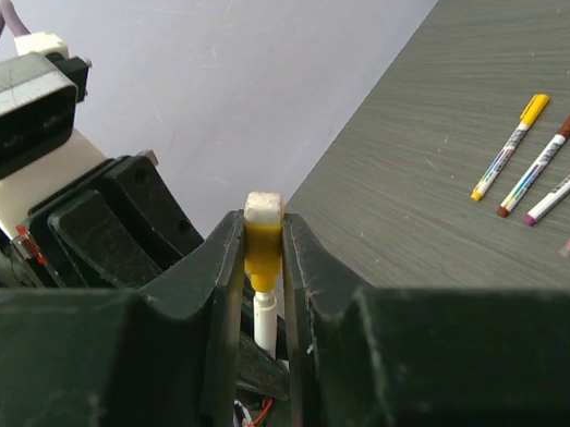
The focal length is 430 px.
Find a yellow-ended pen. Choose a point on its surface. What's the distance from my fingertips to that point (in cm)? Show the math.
Where the fingertips would meet: pixel (263, 221), depth ~ 14.9 cm
Yellow-ended pen: pixel (538, 102), depth ~ 46.6 cm
Forward = object depth - fingertip depth = 46.6 - 14.9 = 31.7 cm
Right of the fingertips ~ 29.8 cm
Down from the fingertips ~ -9.2 cm
Total distance = sqrt(forward**2 + right**2 + down**2) = sqrt(31.7**2 + 29.8**2 + (-9.2)**2) = 44.5 cm
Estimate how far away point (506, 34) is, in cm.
59.0
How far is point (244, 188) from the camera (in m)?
0.81
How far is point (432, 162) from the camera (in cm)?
55.3
